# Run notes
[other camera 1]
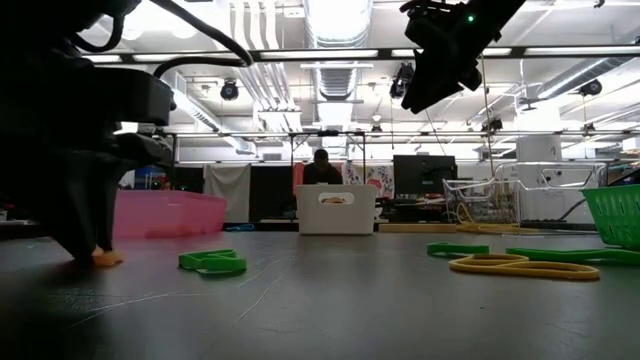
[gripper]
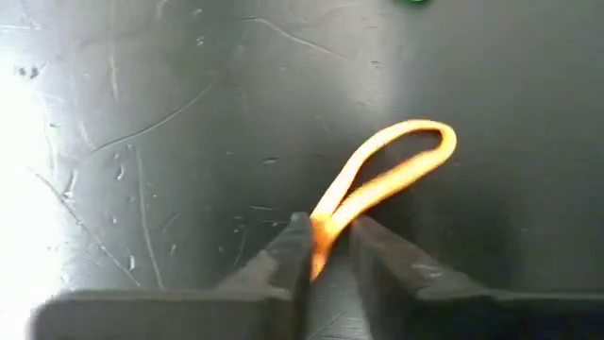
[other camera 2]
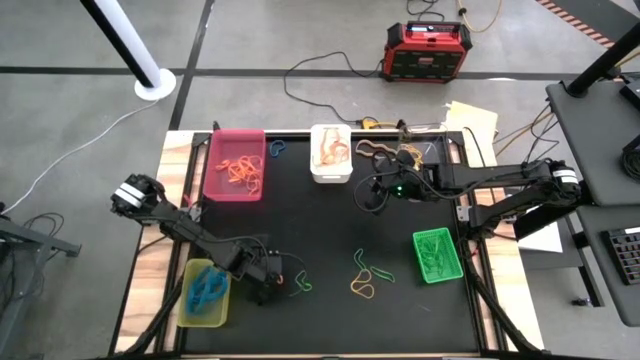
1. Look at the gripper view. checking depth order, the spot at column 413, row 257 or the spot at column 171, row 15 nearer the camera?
the spot at column 413, row 257
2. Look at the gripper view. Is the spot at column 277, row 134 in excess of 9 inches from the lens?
nope
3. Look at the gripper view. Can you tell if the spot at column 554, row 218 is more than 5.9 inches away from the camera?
nope
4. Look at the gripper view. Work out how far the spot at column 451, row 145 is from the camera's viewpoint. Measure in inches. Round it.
4 inches
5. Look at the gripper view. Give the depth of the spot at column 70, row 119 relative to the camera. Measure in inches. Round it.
4 inches
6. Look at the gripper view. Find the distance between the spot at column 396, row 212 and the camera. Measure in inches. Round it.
4 inches
